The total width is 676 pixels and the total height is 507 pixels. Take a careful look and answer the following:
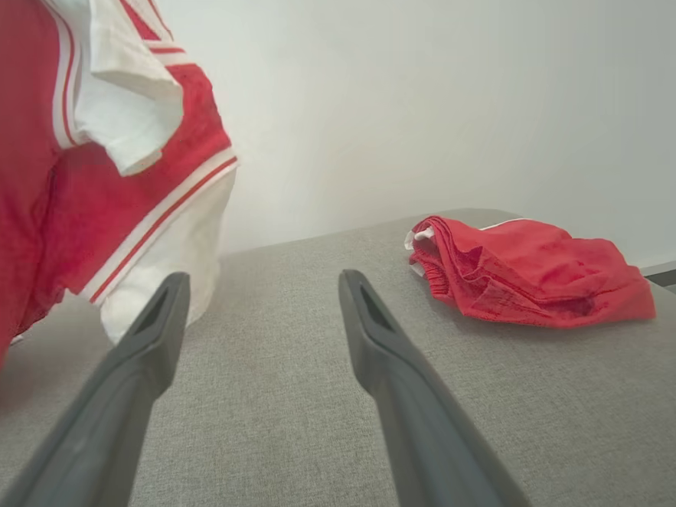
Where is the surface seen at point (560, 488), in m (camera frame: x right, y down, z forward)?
(0.114, 0.120, 0.200)

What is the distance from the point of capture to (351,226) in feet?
2.29

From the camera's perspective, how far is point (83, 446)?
2.09 inches

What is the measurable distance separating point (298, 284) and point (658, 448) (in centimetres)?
28.7

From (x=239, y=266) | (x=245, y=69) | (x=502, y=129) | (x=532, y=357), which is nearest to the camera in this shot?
(x=532, y=357)

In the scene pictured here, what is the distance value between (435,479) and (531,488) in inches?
7.14

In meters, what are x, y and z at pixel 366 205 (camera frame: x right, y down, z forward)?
(0.048, -0.086, 0.690)

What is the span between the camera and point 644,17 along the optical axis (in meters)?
0.67

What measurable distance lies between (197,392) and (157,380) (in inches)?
8.30

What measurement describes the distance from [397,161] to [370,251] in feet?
0.91

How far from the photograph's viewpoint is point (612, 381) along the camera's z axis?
0.26 metres

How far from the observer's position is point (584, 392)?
252mm

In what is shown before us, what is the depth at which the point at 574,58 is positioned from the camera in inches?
26.35

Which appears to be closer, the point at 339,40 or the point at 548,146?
the point at 339,40

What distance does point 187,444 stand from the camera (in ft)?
0.75

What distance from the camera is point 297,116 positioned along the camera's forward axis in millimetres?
612

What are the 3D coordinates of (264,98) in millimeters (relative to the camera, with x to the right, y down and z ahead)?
(-117, -246, 592)

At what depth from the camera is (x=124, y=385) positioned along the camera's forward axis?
66 mm

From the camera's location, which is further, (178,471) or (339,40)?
(339,40)

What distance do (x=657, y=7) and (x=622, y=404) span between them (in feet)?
2.38

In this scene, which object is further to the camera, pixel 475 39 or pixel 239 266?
pixel 475 39

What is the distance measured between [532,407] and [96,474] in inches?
10.06

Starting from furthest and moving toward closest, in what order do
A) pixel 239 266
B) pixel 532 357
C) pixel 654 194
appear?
pixel 654 194
pixel 239 266
pixel 532 357
